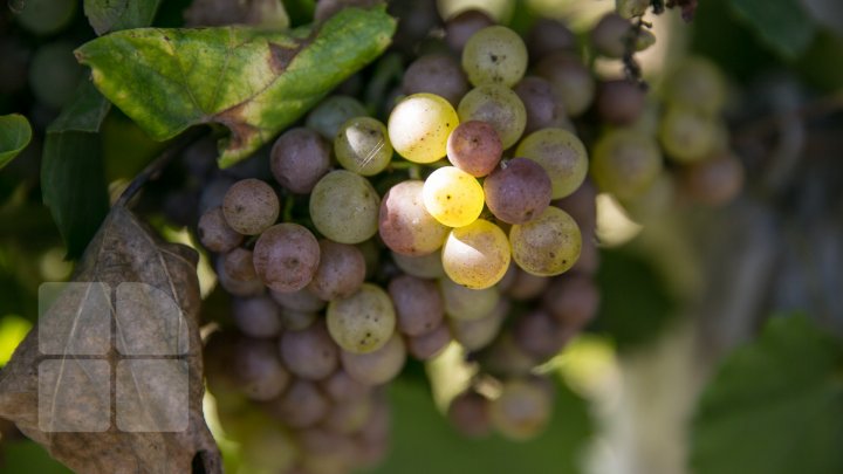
**Question:** With the gripper opened to 30 mm, will the green grape at <344, 207> fit between the fingers?
**Answer:** Yes

**Question:** Depth to the purple-tinged grape at <518, 191>, please.
**Answer:** ~299 mm

**Question:** The purple-tinged grape at <518, 191> — how wide is it in reality?
**Answer:** ~13 mm

**Question:** How far apart, point to point, are the small unripe grape at <546, 244> and the ripe grape at <409, 221>?
**Answer:** ~28 mm

**Question:** Width of the small unripe grape at <546, 244> greater than 28 mm?
**Answer:** No

**Question:** Next: overall length of the ripe grape at <409, 221>.
**Answer:** ~16 mm

**Question:** Compute the depth of the ripe grape at <409, 221> in camera coordinates.
**Answer:** ~308 mm

